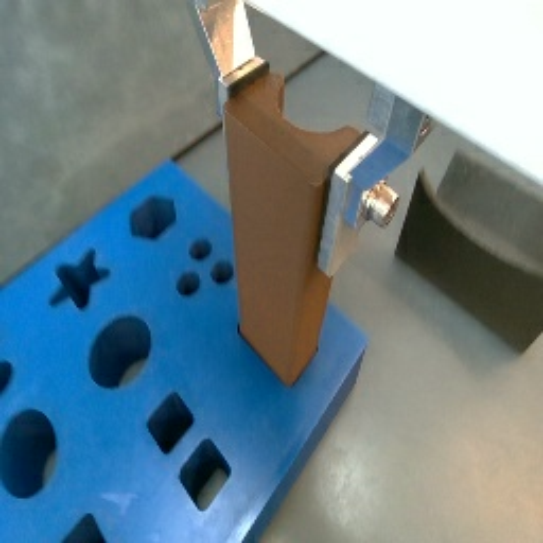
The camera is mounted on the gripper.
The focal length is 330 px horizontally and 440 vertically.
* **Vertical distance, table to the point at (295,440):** 5 centimeters
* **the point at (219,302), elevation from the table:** 5 centimeters
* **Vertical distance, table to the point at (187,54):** 6 centimeters
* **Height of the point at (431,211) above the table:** 5 centimeters
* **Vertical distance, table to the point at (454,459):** 0 centimeters
